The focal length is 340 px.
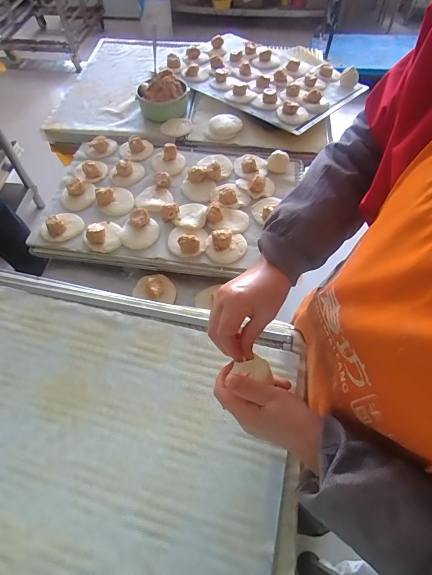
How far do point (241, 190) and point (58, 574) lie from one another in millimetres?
755

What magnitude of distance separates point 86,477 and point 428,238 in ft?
1.612

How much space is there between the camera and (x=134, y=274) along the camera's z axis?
75.9 cm

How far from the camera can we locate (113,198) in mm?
814

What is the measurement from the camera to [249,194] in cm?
81.6

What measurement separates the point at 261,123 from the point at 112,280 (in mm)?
602

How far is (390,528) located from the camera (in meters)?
0.279

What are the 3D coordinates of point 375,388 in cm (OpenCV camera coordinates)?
(13.4, 8.5, 28.5)

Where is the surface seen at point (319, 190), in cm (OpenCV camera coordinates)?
(12.4, -11.5, 40.2)

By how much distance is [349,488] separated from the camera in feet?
0.963

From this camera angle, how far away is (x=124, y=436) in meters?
0.489

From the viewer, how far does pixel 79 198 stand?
2.713 feet

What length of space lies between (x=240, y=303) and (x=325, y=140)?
2.478 feet

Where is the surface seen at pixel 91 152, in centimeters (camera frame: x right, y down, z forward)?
(-34.1, -36.9, 92.2)

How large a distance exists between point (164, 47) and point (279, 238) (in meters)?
1.136

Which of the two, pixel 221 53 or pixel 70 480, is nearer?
pixel 70 480

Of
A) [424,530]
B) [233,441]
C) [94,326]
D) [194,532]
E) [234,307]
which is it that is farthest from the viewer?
[94,326]

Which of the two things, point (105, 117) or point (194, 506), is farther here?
point (105, 117)

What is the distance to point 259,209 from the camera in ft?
2.612

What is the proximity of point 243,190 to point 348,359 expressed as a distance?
58.1 cm

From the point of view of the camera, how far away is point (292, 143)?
914 mm

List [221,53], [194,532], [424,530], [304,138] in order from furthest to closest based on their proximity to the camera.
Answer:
[221,53] → [304,138] → [194,532] → [424,530]

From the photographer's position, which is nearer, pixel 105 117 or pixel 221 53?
pixel 105 117
